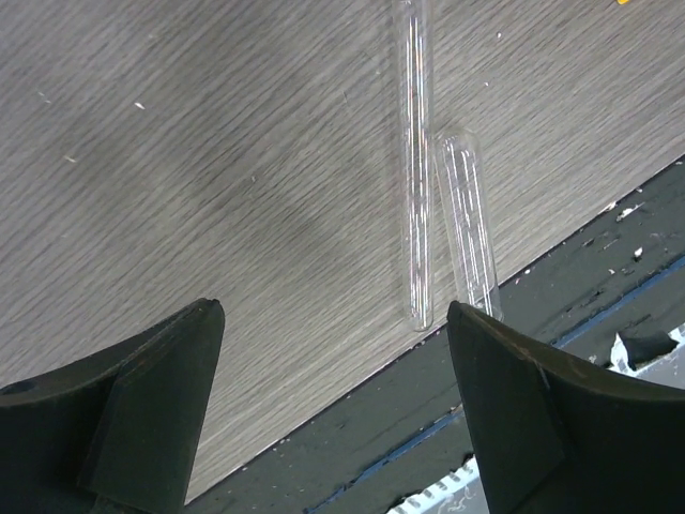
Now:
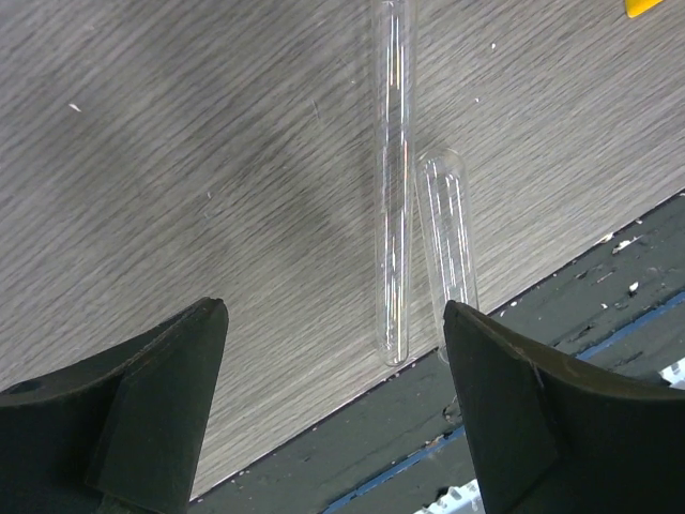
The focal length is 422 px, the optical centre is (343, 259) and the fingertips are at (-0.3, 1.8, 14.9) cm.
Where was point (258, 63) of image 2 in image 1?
[295, 60]
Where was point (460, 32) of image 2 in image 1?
[470, 24]
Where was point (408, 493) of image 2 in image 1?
[436, 458]
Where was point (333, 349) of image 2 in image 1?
[364, 319]
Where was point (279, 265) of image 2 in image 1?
[315, 241]
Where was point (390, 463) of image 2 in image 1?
[418, 429]
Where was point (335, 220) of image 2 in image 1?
[364, 197]
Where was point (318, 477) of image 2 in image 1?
[352, 444]
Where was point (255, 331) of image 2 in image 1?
[294, 303]
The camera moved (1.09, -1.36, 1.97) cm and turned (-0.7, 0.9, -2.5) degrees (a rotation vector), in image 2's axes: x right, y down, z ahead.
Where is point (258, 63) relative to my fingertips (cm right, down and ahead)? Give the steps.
Same point in image 1: (295, 60)
Lens distortion: small
With the camera's turn undone = (295, 60) rotated by (0.7, -0.9, 2.5) degrees = (297, 51)
Shift in x = 297 - 258 = 39 px
Pixels from centre = 297 - 343 = -46 px
Depth = (focal length * move right - pixels from centre * move ahead) / shift = (422 * 1.09 - (-46) * 1.97) / 39 = (459.98 - (-90.62)) / 39 = 550.6 / 39 = 14.1 cm
Right of the camera = (x - centre x) * depth / focal length = (258 - 343) * 14.1 / 422 = -2.8 cm
Down from the camera = (y - centre y) * depth / focal length = (63 - 259) * 14.1 / 422 = -6.5 cm
Offset = (right, down, depth) - fingertips = (-2.8, -6.5, 14.1) - (-0.3, 1.8, 14.9) = (-2.5, -8.3, -0.8) cm
Would closing now pinch that exact spot? no
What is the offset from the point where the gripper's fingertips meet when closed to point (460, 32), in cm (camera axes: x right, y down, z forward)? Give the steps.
Same point in image 1: (470, 24)
Lens distortion: small
With the camera's turn undone = (470, 24) rotated by (0.7, -0.9, 2.5) degrees = (474, 24)
Shift in x = 474 - 460 = 14 px
Pixels from centre = 474 - 343 = 131 px
Depth = (focal length * move right - pixels from centre * move ahead) / shift = (422 * 1.09 - 131 * 1.97) / 14 = (459.98 - 258.07) / 14 = 201.91 / 14 = 14.4 cm
Right of the camera = (x - centre x) * depth / focal length = (460 - 343) * 14.4 / 422 = 4.0 cm
Down from the camera = (y - centre y) * depth / focal length = (32 - 259) * 14.4 / 422 = -7.7 cm
Offset = (right, down, depth) - fingertips = (4.0, -7.7, 14.4) - (-0.3, 1.8, 14.9) = (4.3, -9.5, -0.5) cm
Would closing now pinch that exact spot? no
